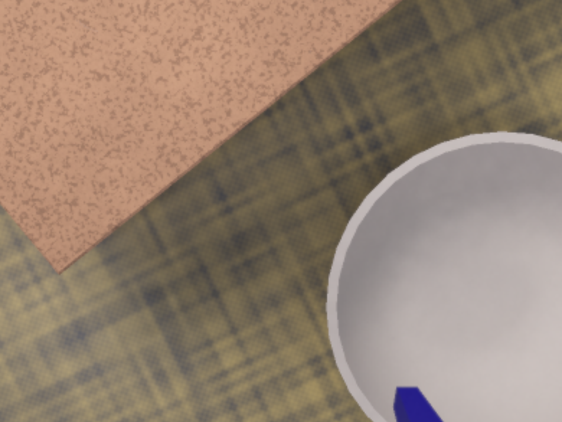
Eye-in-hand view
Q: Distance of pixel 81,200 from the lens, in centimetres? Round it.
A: 16 centimetres
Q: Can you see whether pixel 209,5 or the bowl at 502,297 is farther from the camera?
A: the bowl at 502,297
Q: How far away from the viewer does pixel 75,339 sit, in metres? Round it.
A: 0.21 metres
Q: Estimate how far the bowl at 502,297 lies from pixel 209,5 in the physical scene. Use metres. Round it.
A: 0.14 metres
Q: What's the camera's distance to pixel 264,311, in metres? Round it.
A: 0.21 metres
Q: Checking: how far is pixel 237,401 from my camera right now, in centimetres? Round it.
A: 22 centimetres
